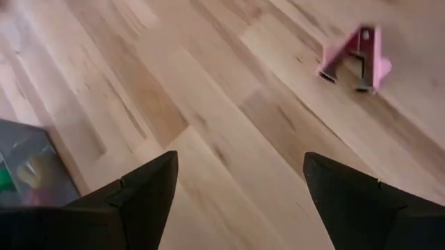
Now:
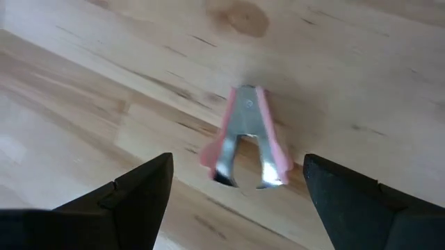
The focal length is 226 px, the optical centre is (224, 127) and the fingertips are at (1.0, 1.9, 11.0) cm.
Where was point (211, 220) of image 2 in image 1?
[290, 113]
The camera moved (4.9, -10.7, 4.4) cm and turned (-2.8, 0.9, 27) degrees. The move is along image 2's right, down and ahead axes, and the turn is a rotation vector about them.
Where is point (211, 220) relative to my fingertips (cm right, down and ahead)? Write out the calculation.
Match in image 1: (290, 113)
Lens distortion: small
With the camera's turn undone = (290, 113) rotated by (2.8, -0.9, -27) degrees = (271, 75)
Shift in y = 75 - 220 = -145 px
Pixels from centre = 75 - 127 = -52 px
Depth = (focal length * move down - pixels from centre * move ahead) / shift = (226 * (-10.7) - (-52) * 4.4) / (-145) = (-2418.2 - (-228.8)) / (-145) = -2189.4 / (-145) = 15.1 cm
Right of the camera = (x - centre x) * depth / focal length = (211 - 224) * 15.1 / 226 = -0.9 cm
Down from the camera = (y - centre y) * depth / focal length = (220 - 127) * 15.1 / 226 = 6.2 cm
From the fingertips = (right, down, depth) - fingertips = (-0.9, 6.2, 15.1) - (1.0, 1.9, 11.0) = (-1.9, 4.3, 4.1) cm
Is that point where the fingertips would close? no
